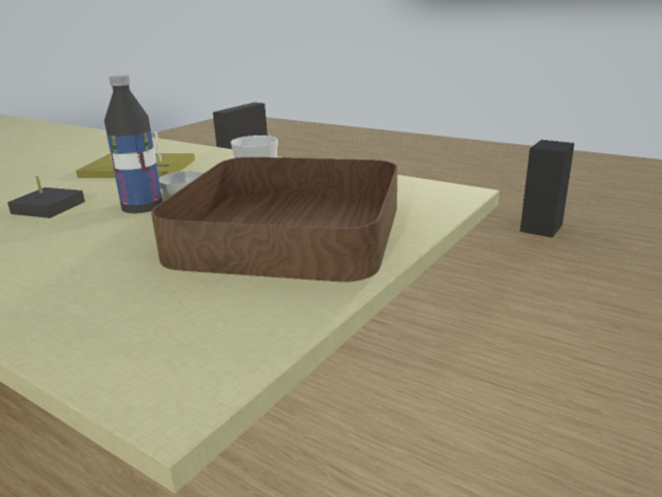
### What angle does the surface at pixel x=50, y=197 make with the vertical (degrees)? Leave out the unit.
89

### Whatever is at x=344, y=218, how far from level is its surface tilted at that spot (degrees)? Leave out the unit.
0

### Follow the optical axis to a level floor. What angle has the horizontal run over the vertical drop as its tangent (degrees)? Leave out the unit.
66

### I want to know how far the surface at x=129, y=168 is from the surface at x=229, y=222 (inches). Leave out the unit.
7.4

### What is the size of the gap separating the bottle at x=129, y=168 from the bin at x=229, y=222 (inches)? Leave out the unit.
3.8

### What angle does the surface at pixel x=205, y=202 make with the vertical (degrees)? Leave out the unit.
0

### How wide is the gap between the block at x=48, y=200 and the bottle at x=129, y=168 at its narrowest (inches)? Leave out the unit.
3.3

